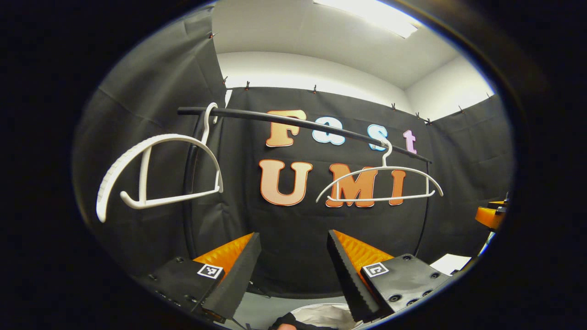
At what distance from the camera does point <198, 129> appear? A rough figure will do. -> Looks like 21 centimetres.
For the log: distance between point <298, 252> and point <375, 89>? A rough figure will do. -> The distance is about 219 centimetres.
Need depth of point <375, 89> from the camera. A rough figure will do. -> About 146 centimetres from the camera.
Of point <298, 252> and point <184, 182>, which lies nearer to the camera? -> Going with point <184, 182>.
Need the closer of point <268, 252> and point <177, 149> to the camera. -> Point <177, 149> is closer.
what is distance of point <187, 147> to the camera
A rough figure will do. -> Looks like 60 centimetres.
